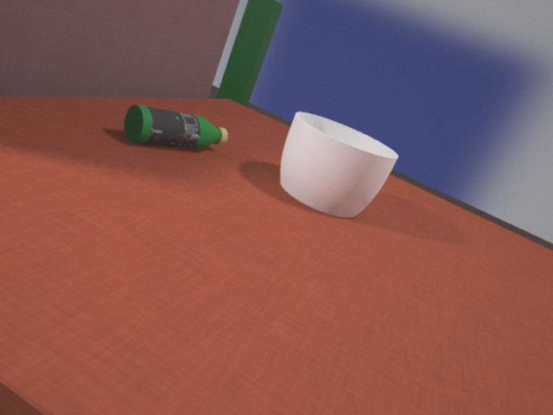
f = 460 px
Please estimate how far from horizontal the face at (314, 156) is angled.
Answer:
87°
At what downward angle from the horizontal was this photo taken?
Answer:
20°
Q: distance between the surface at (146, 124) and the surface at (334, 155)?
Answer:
278 millimeters
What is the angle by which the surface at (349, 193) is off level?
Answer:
80°
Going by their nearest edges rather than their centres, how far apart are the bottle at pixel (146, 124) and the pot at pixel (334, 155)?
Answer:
100 millimeters
